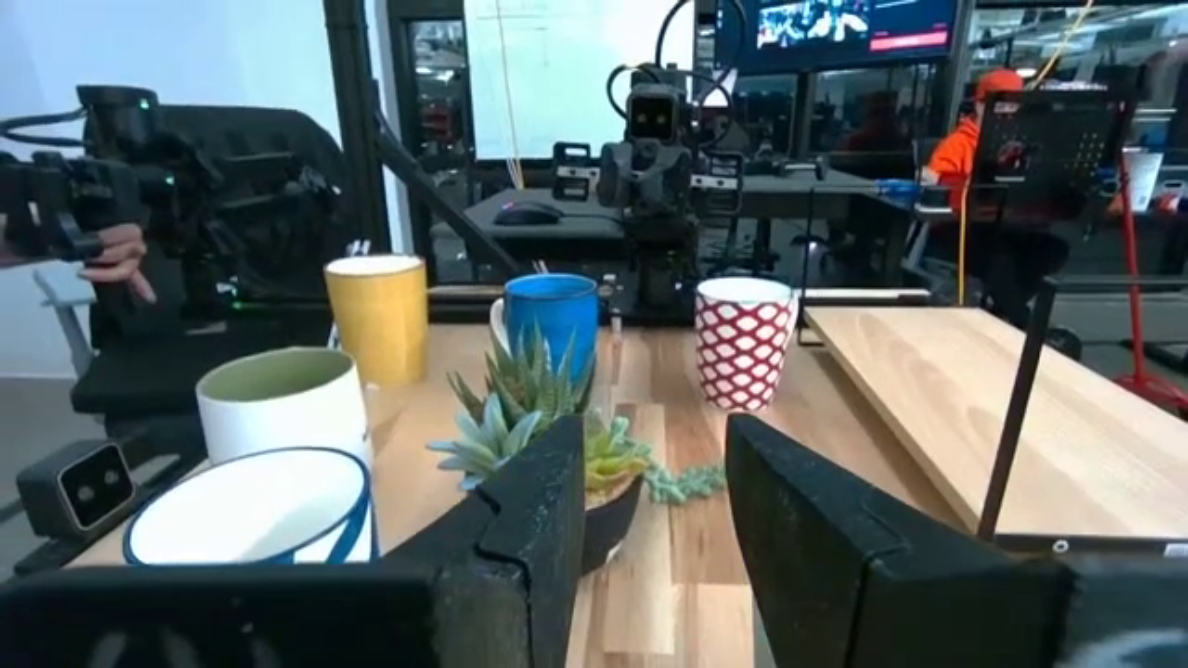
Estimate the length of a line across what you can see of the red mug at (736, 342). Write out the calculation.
Real size ≈ 7.4 cm
Edge pixels: (696, 339), (783, 347)
Apparent size = √((783 − 696)² + (347 − 339)²) = 87 px
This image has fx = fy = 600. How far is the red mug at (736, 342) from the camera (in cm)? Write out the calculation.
Distance from the camera = focal length × real size ÷ apparent size = 600 × 7.4 ÷ 87 = 51.0 cm
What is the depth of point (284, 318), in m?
0.799
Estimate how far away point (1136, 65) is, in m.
1.931
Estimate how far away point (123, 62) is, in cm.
217.4
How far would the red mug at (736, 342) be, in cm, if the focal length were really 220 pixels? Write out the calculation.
Distance from the camera = focal length × real size ÷ apparent size = 220 × 7.4 ÷ 87 = 18.7 cm
